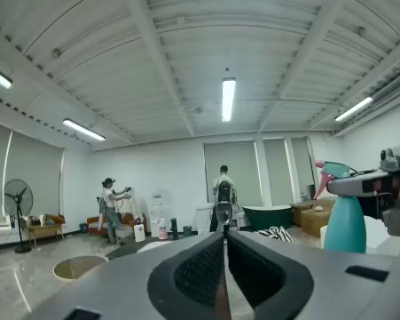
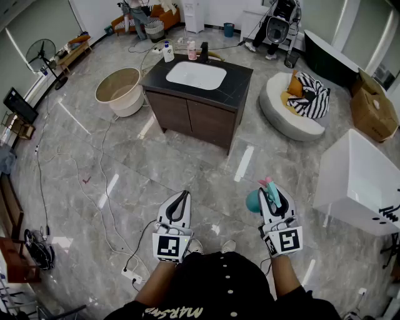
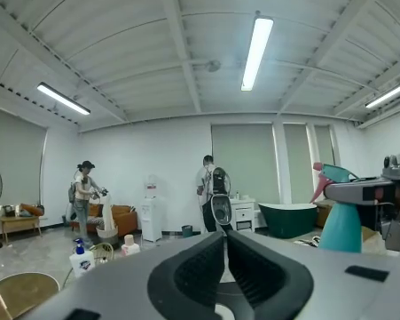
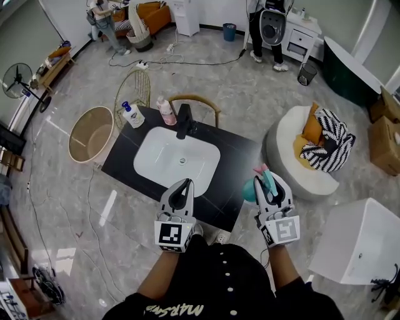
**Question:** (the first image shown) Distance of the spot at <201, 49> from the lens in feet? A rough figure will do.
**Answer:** Approximately 5 ft.

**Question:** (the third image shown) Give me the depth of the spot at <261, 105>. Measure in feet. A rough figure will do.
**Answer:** Approximately 9 ft.

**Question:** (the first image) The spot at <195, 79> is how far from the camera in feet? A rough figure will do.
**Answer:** Approximately 6 ft.

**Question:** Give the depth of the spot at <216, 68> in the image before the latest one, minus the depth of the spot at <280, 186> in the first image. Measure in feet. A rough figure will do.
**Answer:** -6 ft.

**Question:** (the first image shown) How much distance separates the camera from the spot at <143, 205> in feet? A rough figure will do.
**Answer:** Approximately 12 ft.

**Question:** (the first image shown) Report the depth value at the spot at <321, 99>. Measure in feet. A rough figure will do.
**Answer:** Approximately 7 ft.

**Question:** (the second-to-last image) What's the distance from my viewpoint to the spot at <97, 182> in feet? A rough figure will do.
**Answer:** Approximately 10 ft.

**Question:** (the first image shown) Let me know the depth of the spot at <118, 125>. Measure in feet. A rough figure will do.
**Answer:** Approximately 10 ft.

